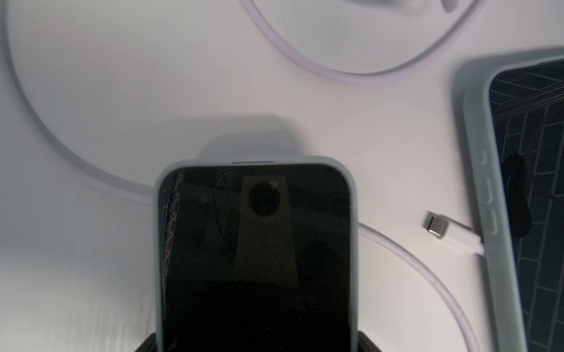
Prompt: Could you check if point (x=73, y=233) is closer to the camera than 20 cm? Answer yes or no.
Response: yes

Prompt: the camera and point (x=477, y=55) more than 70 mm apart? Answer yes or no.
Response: yes

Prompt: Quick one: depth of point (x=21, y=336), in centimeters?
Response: That's 8.6 cm.

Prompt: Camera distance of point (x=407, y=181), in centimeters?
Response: Maybe 12.1 cm.

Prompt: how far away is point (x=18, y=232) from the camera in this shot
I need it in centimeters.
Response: It's about 9.0 cm away.

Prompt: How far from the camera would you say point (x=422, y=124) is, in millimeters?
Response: Approximately 126 mm.

